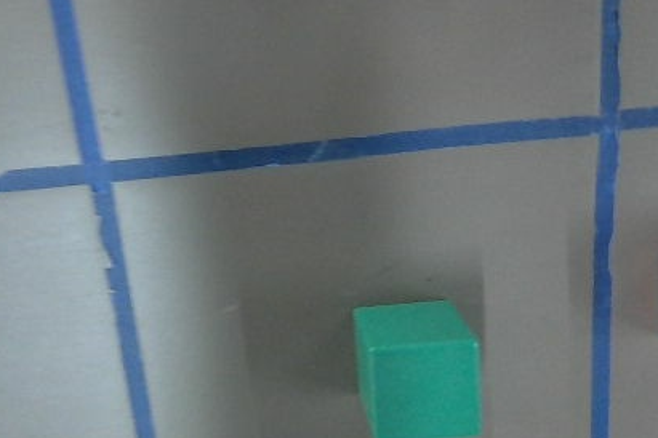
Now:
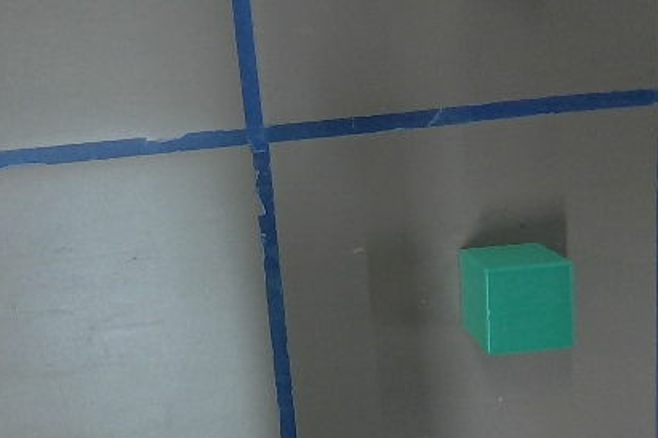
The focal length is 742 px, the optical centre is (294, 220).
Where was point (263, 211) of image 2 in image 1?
[110, 263]
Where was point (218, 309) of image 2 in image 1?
[63, 376]
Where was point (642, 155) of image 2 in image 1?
[577, 196]
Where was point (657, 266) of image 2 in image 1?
[592, 324]
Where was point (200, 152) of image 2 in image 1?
[29, 194]
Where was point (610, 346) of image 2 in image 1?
[534, 414]
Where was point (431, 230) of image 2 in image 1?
[317, 285]
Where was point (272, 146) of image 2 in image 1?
[117, 186]
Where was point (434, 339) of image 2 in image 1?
[324, 408]
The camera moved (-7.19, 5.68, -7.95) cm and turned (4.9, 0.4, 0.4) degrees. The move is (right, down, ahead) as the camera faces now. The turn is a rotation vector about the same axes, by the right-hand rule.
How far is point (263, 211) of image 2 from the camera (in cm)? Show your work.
In image 1: (110, 263)
Lens distortion: small
With the camera's turn undone = (110, 263) rotated by (-4.9, -0.4, -0.4) degrees = (103, 329)
Parallax in x = 103 − 263 = -160 px
Pixels from centre = 103 − 294 = -191 px
Depth = (focal length × move right − pixels from centre × move ahead) / parallax = (742 × (-7.19) − (-191) × (-7.95)) / (-160) = (-5334.98 − 1518.45) / (-160) = -6853.43 / (-160) = 42.8 cm
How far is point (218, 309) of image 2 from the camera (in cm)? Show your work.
In image 1: (63, 376)
Lens distortion: small
With the camera's turn undone = (63, 376) rotated by (-4.9, -0.4, -0.4) degrees = (53, 446)
Parallax in x = 53 − 218 = -165 px
Pixels from centre = 53 − 294 = -241 px
Depth = (focal length × move right − pixels from centre × move ahead) / parallax = (742 × (-7.19) − (-241) × (-7.95)) / (-165) = (-5334.98 − 1915.95) / (-165) = -7250.93 / (-165) = 43.9 cm
